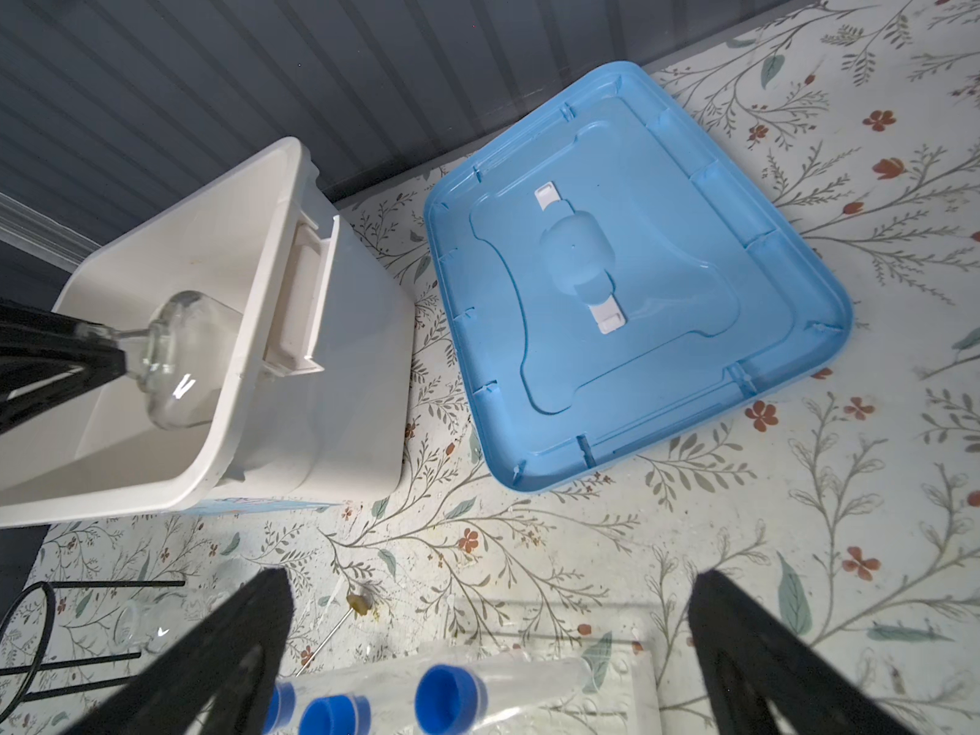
1. Flicking between left and right images of a stereo camera here, which would appear to jump less: the blue lid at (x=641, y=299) or the blue cap at (x=449, y=693)?
a) the blue lid
b) the blue cap
a) the blue lid
2. To avoid crossing, the arm entering from the image's right edge should take which object, the blue cap at (x=449, y=693) or the blue lid?
a) the blue cap
b) the blue lid
b) the blue lid
3. Asked to hand over the right-hand one of the two as seen in the picture, which would you give, the blue cap at (x=449, y=693) or the blue lid?
a) the blue lid
b) the blue cap
a) the blue lid
4. Which direction, right or left, would you tug the white plastic box at (x=302, y=437) to get it farther from the middle of the image?
a) left
b) right
a) left
